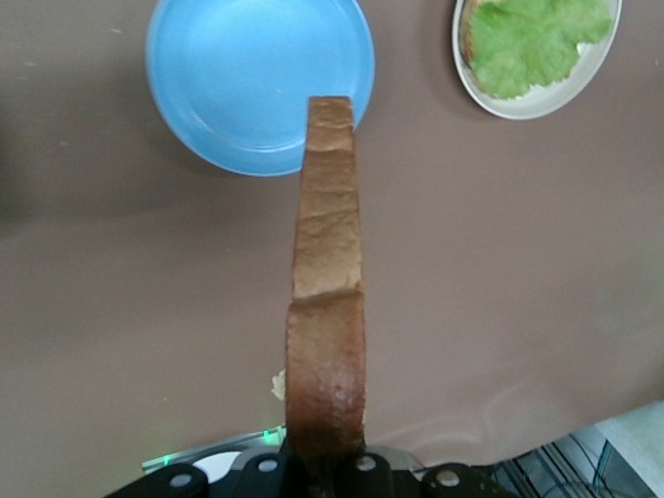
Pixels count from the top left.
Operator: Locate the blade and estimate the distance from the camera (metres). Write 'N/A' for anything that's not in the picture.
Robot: N/A
Operator: Locate a blue plate and estimate the distance from the camera (metres). Write 'N/A' for anything that's not in the picture.
Robot: (260,55), 0.451 m
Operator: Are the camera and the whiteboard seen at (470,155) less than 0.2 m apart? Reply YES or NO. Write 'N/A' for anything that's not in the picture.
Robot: N/A
